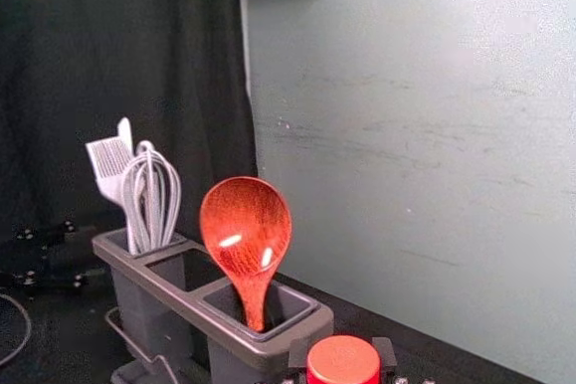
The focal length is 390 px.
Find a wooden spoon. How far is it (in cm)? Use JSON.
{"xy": [245, 213], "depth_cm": 27.2}
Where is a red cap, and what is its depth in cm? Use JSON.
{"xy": [344, 364], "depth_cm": 13.5}
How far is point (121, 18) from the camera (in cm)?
78.1
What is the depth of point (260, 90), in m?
0.946
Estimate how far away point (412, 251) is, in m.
0.800
